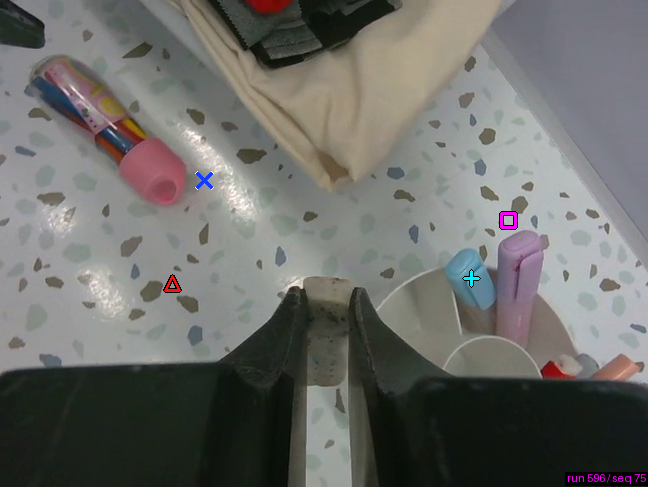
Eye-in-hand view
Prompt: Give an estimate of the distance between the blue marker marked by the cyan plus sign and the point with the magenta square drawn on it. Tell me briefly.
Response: Just about 16.4cm.

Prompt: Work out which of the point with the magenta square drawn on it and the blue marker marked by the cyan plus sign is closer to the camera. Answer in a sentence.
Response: The blue marker marked by the cyan plus sign is in front.

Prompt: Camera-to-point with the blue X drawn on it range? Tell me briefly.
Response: That's 33.6cm.

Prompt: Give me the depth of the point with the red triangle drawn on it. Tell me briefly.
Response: Close to 31.9cm.

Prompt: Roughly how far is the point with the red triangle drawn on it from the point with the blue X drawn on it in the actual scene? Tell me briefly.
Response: ~9.0cm

